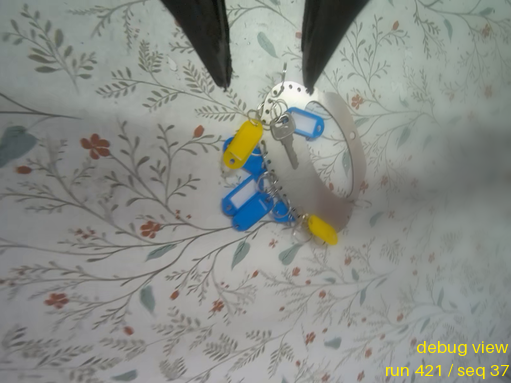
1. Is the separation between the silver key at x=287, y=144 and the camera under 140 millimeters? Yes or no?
No
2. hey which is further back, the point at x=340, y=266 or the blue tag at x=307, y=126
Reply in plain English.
The point at x=340, y=266, by depth.
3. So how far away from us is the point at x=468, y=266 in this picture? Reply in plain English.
It's about 373 millimeters away.
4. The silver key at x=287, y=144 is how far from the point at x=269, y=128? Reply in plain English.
approx 24 millimeters
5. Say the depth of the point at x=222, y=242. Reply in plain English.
Maybe 222 millimeters.
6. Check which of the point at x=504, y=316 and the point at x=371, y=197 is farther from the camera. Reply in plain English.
The farther one is the point at x=504, y=316.
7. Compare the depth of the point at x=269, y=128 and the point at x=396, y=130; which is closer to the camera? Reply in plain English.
The point at x=269, y=128 is the nearer one.
